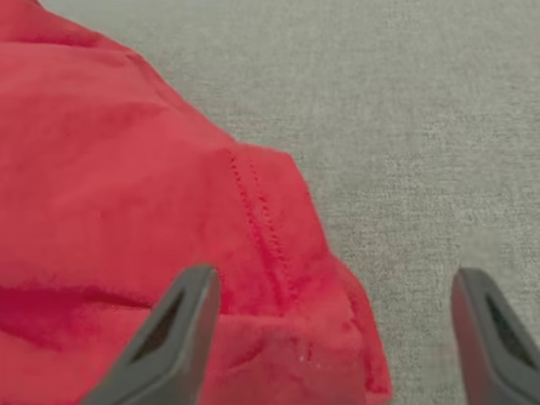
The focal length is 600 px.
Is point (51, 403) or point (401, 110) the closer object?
point (51, 403)

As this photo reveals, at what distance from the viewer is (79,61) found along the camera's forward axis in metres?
0.200

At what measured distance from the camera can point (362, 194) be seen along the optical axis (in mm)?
200

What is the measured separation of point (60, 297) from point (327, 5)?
0.211 meters

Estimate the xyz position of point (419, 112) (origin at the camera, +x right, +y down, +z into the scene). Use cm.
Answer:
(5.7, -3.5, 22.7)

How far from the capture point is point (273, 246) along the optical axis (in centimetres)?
15.9

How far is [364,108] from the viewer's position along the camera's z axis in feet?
0.763

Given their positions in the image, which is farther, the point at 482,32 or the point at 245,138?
the point at 482,32

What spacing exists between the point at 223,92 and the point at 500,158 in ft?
0.376

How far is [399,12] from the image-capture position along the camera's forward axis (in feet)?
0.961

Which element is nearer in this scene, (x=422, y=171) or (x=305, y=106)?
(x=422, y=171)

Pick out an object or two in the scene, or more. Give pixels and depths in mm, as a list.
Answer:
- red hem (310, 352): 125 mm

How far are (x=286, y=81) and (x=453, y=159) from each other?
0.266 ft

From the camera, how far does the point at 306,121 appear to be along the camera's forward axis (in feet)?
0.757

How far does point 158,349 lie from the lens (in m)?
0.091

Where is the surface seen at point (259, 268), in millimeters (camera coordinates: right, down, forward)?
(-3, 18, 159)

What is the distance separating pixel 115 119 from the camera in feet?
0.581

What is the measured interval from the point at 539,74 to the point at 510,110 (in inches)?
1.19
